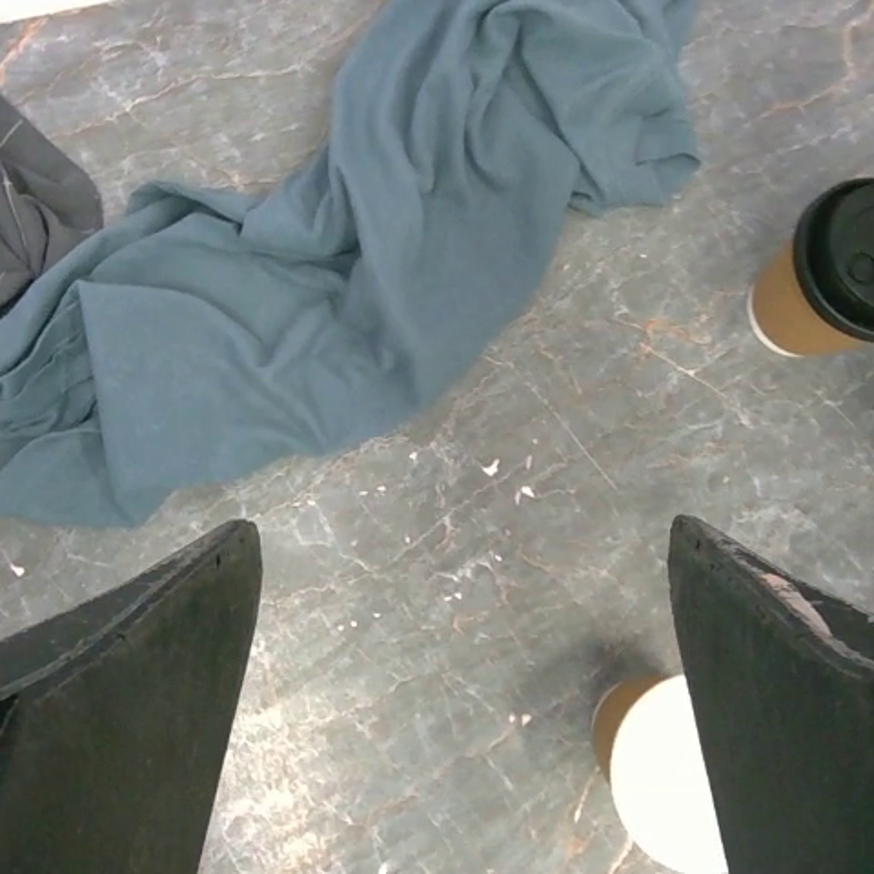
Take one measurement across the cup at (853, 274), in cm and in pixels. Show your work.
True size ≈ 8.0 cm
Endpoints: (836, 189), (866, 340)
Size in pixels = sqrt((866 - 836)^2 + (340 - 189)^2) = 154 px
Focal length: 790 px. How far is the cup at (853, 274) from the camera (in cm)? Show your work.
Distance = focal length * true size / size in pixels = 790 * 8.0 / 154 = 41.0 cm
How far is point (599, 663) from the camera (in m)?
0.45
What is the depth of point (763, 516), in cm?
47.7
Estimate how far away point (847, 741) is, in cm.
7.8
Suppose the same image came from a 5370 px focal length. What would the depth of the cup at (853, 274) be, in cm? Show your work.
Distance = focal length * true size / size in pixels = 5370 * 8.0 / 154 = 279.0 cm
